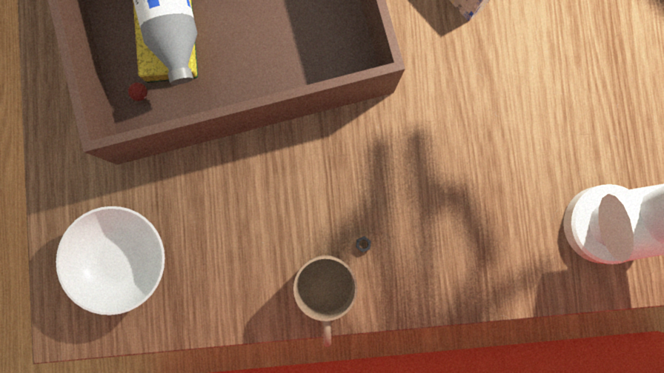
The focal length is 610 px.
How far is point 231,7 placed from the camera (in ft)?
2.860

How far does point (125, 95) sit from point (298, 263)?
337 millimetres

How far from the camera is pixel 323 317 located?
2.521ft

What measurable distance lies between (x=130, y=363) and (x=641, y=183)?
1131mm

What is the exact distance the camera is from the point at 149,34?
767mm

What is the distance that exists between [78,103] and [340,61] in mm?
352

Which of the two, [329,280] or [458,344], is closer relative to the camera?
[329,280]

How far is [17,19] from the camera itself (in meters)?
1.483

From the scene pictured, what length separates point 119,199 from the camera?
2.779ft

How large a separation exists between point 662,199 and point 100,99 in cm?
69.0

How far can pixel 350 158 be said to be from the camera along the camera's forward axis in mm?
857

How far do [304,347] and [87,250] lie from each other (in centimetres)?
71.0

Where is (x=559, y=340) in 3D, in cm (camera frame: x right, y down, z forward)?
(53.1, 35.9, 143.1)

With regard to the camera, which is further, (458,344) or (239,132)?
(458,344)

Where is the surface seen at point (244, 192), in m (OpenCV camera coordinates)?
(-0.121, 0.009, 0.850)

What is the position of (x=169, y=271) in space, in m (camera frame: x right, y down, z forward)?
(-0.223, 0.116, 0.839)

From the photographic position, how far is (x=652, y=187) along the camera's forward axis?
0.717 m

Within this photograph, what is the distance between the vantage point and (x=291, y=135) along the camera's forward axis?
859 mm

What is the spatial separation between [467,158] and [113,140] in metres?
0.470

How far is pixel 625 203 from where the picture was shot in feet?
2.269
